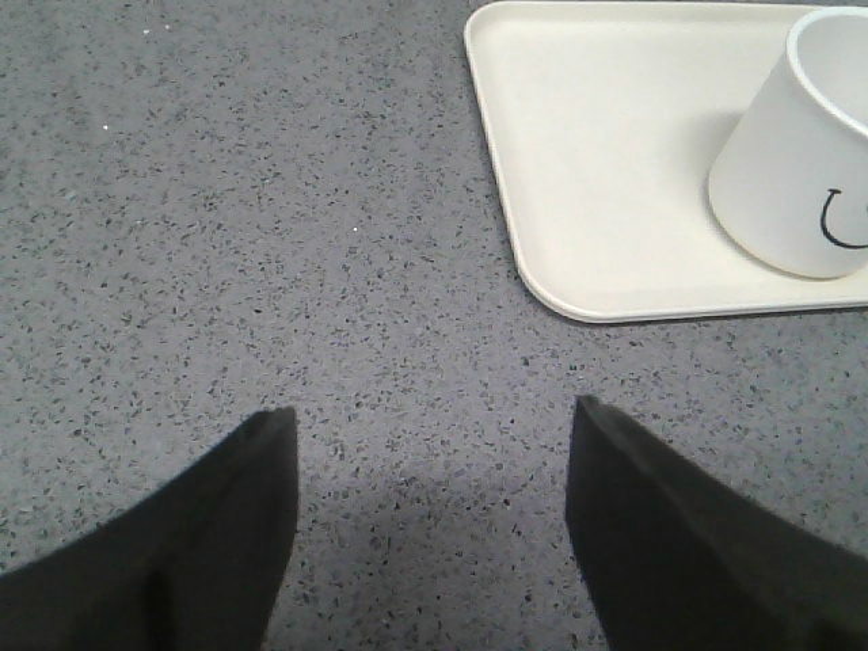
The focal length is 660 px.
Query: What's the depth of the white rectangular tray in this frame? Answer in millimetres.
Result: Approximately 364 mm.
